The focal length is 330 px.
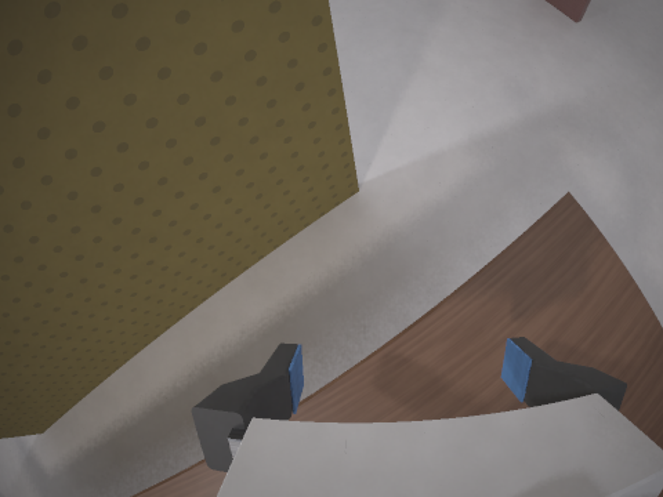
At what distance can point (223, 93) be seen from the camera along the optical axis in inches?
15.16

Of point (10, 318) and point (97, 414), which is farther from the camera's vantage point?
point (97, 414)

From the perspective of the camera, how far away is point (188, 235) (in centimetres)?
59.2

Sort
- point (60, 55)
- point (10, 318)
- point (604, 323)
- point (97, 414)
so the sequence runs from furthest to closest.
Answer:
point (97, 414), point (10, 318), point (60, 55), point (604, 323)

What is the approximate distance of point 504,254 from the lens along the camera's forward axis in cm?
19.4

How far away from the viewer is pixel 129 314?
0.67 metres

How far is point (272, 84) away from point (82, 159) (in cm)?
27.2

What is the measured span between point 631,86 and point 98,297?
1.89 meters

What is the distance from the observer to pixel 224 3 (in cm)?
27.7

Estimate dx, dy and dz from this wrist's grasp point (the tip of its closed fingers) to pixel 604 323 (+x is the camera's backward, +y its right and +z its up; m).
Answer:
(-0.026, 0.150, 0.001)

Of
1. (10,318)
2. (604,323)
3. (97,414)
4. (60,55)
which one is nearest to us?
(604,323)

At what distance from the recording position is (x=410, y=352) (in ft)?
0.61

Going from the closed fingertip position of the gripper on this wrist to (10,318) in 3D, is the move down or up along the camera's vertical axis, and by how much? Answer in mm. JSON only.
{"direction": "down", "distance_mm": 69}

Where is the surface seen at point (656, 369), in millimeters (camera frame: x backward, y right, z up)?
(-149, 237, -91)

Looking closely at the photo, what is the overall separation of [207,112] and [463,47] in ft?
3.40

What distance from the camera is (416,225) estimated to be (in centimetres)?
83.9

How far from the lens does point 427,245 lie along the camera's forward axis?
820 mm

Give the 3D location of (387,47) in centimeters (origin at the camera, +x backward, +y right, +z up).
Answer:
(-103.5, 18.7, 72.1)

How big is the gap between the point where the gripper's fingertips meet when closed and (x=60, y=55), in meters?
0.39

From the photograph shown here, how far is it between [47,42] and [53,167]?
6.22 inches

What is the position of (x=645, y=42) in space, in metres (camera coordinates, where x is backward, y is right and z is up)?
(-0.924, 1.598, 1.094)

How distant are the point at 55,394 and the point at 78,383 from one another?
0.301ft

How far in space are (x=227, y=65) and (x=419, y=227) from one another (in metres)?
0.62

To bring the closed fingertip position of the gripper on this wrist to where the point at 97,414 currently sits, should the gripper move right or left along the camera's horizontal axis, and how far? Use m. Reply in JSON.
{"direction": "left", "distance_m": 0.820}

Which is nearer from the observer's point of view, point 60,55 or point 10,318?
point 60,55

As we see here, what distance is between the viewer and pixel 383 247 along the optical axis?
2.742 ft
